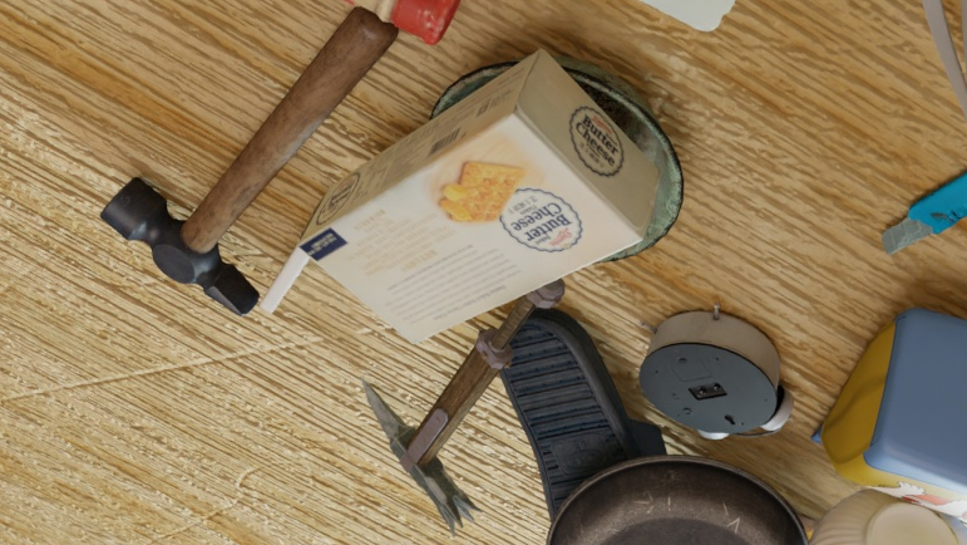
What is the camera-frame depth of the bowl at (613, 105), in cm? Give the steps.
Edges: (473, 69), (670, 231)
Actual span parallel to the image plane ~ 15.3 cm
Apparent span = sqrt((670 - 473)**2 + (231 - 69)**2) = 255 px
Focal length ~ 1150 px
Depth = focal length * actual span / apparent span = 1150 * 15.3 / 255 = 69.0 cm
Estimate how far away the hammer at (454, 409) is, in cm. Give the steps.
Edges: (364, 393), (564, 288)
Actual span parallel to the image plane ~ 16.3 cm
Apparent span = sqrt((564 - 364)**2 + (393 - 288)**2) = 226 px
Depth = focal length * actual span / apparent span = 1150 * 16.3 / 226 = 82.9 cm
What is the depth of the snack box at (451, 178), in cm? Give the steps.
Edges: (266, 310), (590, 97)
Actual span parallel to the image plane ~ 22.8 cm
Apparent span = sqrt((590 - 266)**2 + (310 - 97)**2) = 388 px
Depth = focal length * actual span / apparent span = 1150 * 22.8 / 388 = 67.6 cm
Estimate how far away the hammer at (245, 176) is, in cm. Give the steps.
Edges: (364, 8), (210, 298)
Actual span parallel to the image plane ~ 22.0 cm
Apparent span = sqrt((364 - 210)**2 + (298 - 8)**2) = 328 px
Depth = focal length * actual span / apparent span = 1150 * 22.0 / 328 = 77.1 cm
